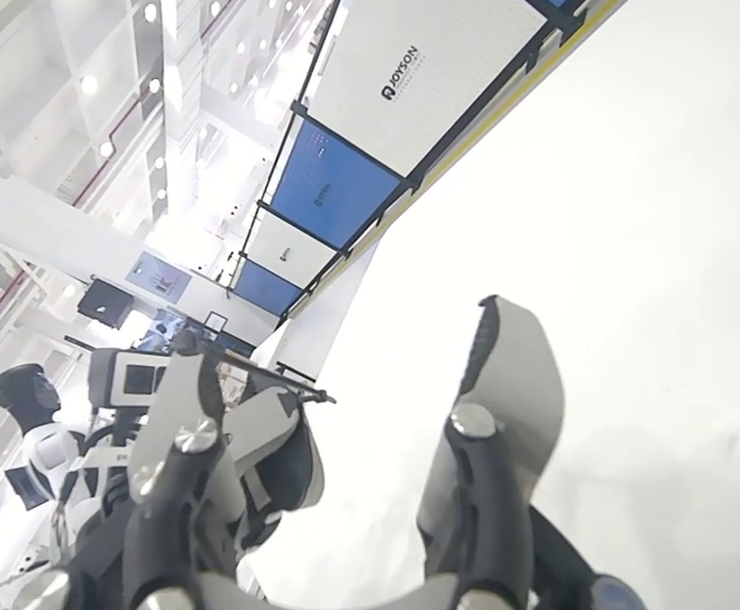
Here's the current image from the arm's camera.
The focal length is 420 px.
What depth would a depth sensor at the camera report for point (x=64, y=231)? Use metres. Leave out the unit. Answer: 3.54
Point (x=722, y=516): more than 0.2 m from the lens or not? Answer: No.
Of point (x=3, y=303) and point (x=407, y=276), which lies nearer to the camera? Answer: point (x=407, y=276)
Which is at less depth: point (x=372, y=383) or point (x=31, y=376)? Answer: point (x=372, y=383)
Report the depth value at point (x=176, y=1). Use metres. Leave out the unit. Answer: 4.38
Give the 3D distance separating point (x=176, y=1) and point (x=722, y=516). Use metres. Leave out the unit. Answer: 5.67
